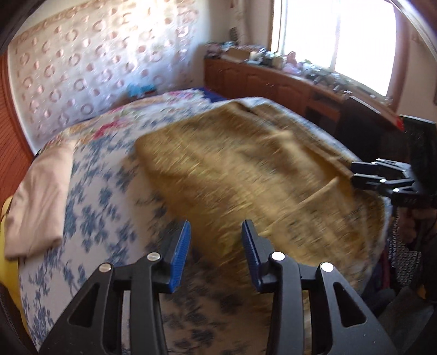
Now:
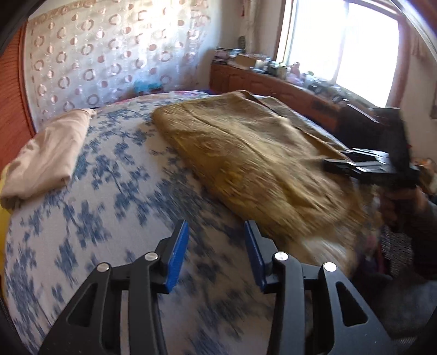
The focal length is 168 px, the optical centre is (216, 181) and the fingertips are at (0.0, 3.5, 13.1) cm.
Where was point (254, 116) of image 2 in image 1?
[249, 136]
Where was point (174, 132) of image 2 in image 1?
[156, 173]
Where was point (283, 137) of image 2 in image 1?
[283, 166]
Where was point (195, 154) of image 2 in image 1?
[181, 207]
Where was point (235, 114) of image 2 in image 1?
[227, 136]
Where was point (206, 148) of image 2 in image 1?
[191, 202]
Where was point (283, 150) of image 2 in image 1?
[283, 187]
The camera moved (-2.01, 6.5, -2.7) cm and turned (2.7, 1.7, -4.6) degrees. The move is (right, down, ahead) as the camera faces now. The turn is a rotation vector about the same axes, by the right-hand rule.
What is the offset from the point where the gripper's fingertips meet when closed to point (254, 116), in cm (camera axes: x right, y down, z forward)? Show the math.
Same point in image 1: (249, 136)
Lens distortion: too large to triangulate
Depth by eye ≈ 29.4 cm
Right of the camera ≈ 7.0 cm
Down from the camera ≈ -12.3 cm
Offset = (right, down, depth) - fingertips = (7.0, -12.3, 29.4) - (0.0, 3.5, 13.1) = (7.0, -15.8, 16.3) cm
Between the fingers? no
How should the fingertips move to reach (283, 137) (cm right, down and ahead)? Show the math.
Same point in image 1: (283, 166)
Lens distortion: small
Corrected for the turn = (283, 166) rotated by (-2.7, -1.7, 4.6) degrees = (278, 179)
Shift in y = 179 - 137 = 42 px
Pixels from centre = 179 - 181 = -2 px
Depth = (focal length · move down - pixels from centre · move ahead) / shift = (168 · 6.5 - (-2) · (-2.7)) / 42 = (1092 - 5.4) / 42 = 1086.6 / 42 = 25.9 cm
Right of the camera ≈ 11.2 cm
Down from the camera ≈ -7.4 cm
Offset = (right, down, depth) - fingertips = (11.2, -7.4, 25.9) - (0.0, 3.5, 13.1) = (11.2, -10.9, 12.8) cm
Between the fingers? no
